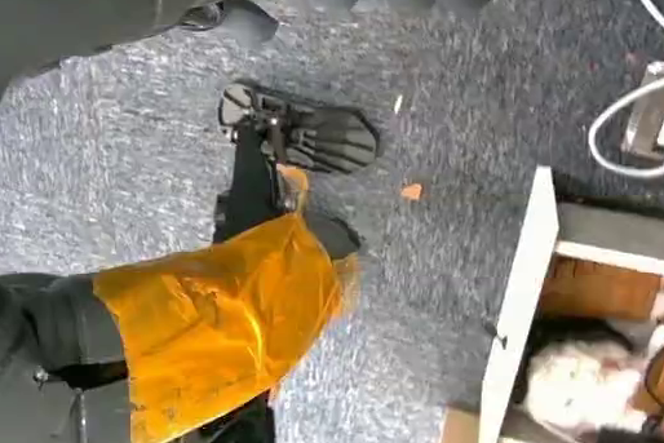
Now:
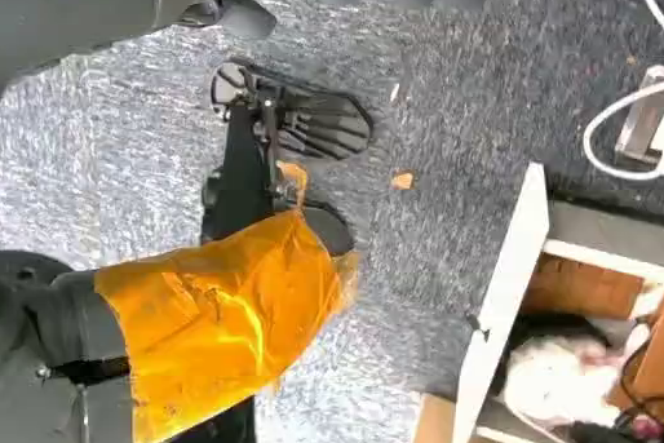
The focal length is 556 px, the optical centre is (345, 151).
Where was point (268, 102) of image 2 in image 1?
[274, 120]
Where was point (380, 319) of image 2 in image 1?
[398, 333]
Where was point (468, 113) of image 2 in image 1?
[472, 120]
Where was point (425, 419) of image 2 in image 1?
[449, 434]
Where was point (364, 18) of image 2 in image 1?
[364, 33]
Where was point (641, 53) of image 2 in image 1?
[640, 50]
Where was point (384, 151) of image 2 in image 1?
[391, 163]
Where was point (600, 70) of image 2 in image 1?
[600, 70]
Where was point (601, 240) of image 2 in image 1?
[613, 239]
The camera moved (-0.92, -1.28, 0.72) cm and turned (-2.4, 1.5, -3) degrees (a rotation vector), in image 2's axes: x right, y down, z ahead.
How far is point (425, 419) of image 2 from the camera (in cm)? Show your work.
Match in image 1: (449, 434)
Lens distortion: small
Corrected for the turn = (449, 434) rotated by (2.4, -1.5, 3) degrees = (418, 409)
Parallax in y = 409 − 419 = -10 px
Pixels from centre = 409 − 151 = 258 px
Depth = (focal length × move down − pixels from centre × move ahead) ÷ parallax = (556 × (-1.28) − 258 × 0.72) ÷ (-10) = (-711.68 − 185.76) ÷ (-10) = -897.44 ÷ (-10) = 89.7 cm
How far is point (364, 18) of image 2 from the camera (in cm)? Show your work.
Match in image 1: (364, 33)
Lens distortion: small
Corrected for the turn = (364, 33) rotated by (2.4, -1.5, 3) degrees = (356, 9)
Parallax in y = 9 − 18 = -9 px, too small to triangulate
Depth by eye ≈ 68.9 cm
